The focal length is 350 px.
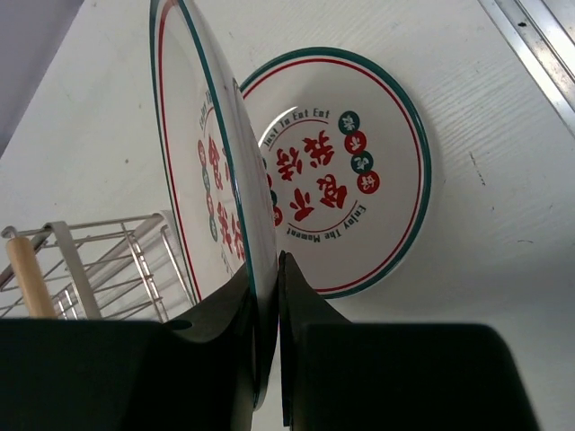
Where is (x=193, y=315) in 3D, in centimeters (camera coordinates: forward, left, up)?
(8.1, 2.2, -2.2)

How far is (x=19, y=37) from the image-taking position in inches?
19.04

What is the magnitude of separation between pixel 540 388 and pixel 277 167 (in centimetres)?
25.8

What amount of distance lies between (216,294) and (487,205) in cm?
21.6

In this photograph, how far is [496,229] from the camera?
0.789ft

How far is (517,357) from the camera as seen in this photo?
24.3 centimetres

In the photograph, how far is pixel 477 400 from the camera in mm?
30

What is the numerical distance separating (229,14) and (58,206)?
42.1 cm

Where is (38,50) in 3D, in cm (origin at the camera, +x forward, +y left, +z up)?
(51.3, 36.8, 25.1)

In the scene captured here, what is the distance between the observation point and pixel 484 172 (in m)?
0.24

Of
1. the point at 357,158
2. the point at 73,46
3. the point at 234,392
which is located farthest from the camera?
the point at 73,46

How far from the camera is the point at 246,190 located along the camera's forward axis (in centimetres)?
10.1

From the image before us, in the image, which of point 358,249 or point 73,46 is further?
point 73,46

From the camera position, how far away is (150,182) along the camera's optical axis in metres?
0.43

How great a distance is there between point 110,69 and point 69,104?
11.3 cm

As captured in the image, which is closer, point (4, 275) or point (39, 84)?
point (4, 275)

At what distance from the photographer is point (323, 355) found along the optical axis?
0.03m

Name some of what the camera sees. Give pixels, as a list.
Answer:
- white plate [193, 162]
